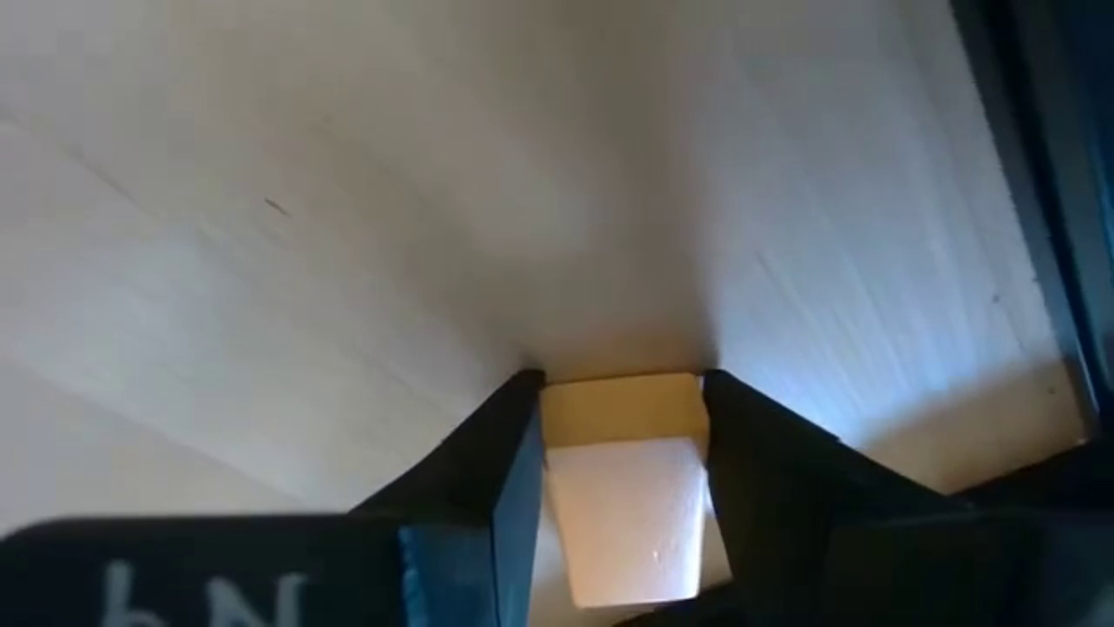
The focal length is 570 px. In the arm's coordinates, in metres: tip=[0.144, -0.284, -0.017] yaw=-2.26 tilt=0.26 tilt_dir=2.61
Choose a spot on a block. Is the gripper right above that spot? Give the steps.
Block: pixel (622, 497)
Going straight down, the gripper lands at: (606, 407)
Gap right in the image ≈ 0.002 m
Gap up in the image ≈ -0.009 m
Image right, in the arm's axes = (cos(yaw), sin(yaw)) = (cos(-2.26), sin(-2.26)) = (-0.636, -0.772)
Image up, in the arm's axes = (-sin(yaw), cos(yaw)) = (0.772, -0.636)
Move = gap right · image right + gap up · image up = 0.002 · (-0.636, -0.772) + (-0.009) · (0.772, -0.636) = (-0.008, 0.004) m
Goal = tip + move = (0.144, -0.284) + (-0.008, 0.004) = (0.136, -0.280) m
Distance to move = √((-0.008)² + 0.004²) = 0.009 m
Lined up (within 0.02 m)? 0.009 < 0.02, so yes
